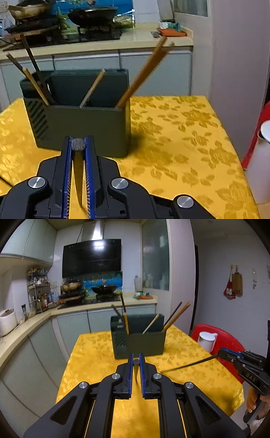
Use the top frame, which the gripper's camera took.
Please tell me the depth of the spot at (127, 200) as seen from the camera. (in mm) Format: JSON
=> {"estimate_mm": 71}
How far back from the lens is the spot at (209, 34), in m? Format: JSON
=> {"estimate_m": 0.783}
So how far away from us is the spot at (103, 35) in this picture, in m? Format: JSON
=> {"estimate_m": 1.201}
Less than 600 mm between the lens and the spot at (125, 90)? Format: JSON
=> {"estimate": true}
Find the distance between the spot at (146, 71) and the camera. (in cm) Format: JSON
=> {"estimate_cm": 31.8}
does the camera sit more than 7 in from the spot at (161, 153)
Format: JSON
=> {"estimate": true}
